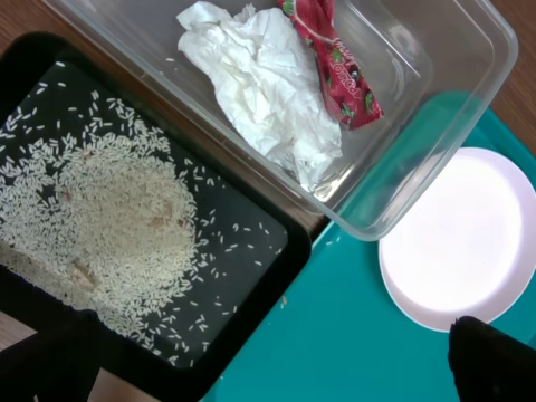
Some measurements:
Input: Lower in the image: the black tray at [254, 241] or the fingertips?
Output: The fingertips are lower in the image.
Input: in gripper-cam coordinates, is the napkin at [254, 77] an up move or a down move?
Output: I'd say up.
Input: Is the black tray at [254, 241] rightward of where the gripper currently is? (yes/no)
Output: no
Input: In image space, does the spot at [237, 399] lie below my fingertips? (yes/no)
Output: Yes.
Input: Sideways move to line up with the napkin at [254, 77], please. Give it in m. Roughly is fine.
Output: 0.02 m to the left.
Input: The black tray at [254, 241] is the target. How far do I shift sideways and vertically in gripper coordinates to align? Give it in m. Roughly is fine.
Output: Move the gripper 0.02 m to the left and 0.11 m down.
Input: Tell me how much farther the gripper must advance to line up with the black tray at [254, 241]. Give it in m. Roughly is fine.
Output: 0.22 m ahead.
